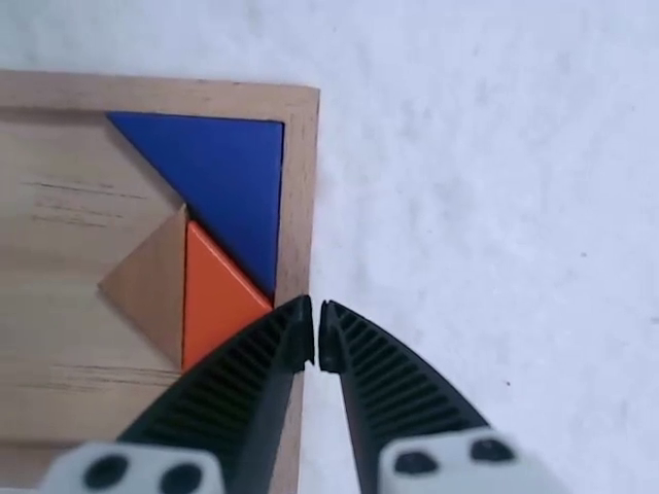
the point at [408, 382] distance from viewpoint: 9.6cm
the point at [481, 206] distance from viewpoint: 14.2cm
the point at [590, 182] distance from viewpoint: 14.3cm
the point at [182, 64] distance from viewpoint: 13.5cm
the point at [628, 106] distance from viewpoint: 14.0cm
